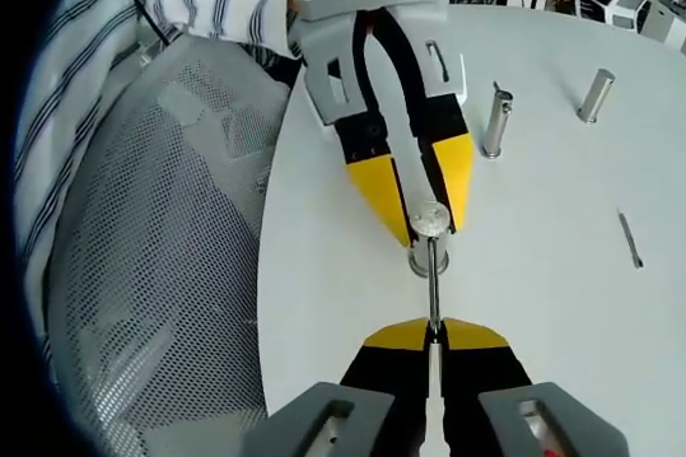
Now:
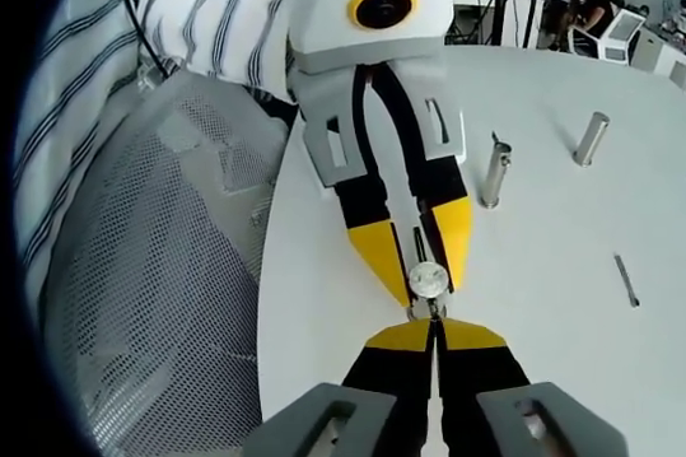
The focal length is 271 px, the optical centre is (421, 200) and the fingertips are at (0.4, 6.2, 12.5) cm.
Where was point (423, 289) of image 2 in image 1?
[423, 227]
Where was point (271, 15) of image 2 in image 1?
out of view
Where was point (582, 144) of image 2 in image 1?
[586, 101]
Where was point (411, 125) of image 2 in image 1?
[411, 65]
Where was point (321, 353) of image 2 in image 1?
[324, 309]
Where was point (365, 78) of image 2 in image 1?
[367, 26]
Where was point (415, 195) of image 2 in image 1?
[416, 136]
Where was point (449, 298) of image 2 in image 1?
[451, 241]
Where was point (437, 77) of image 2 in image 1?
[437, 21]
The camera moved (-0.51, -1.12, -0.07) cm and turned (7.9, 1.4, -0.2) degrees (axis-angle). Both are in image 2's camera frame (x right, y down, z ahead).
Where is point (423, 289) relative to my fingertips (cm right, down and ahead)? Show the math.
Same point in image 1: (423, 227)
Lens distortion: too large to triangulate
Depth by eye ≈ 12.1 cm
Right of the camera = (x - centre x) · depth / focal length = (423 - 421) · 12.1 / 271 = 0.1 cm
Down from the camera = (y - centre y) · depth / focal length = (289 - 200) · 12.1 / 271 = 4.0 cm
Offset = (right, down, depth) - fingertips = (0.1, 4.0, 12.1) - (0.4, 6.2, 12.5) = (-0.3, -2.2, -0.4) cm
Between the fingers? no
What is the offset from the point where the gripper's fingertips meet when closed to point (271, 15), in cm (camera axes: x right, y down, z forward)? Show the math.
Same point in image 1: out of view, so can't triangulate
Depth by eye ≈ 14.0 cm
Right of the camera ≈ -11.0 cm
Down from the camera ≈ -13.5 cm
Offset = (right, down, depth) - fingertips = (-11.0, -13.5, 14.0) - (0.4, 6.2, 12.5) = (-11.4, -19.7, 1.5) cm
Between the fingers? no
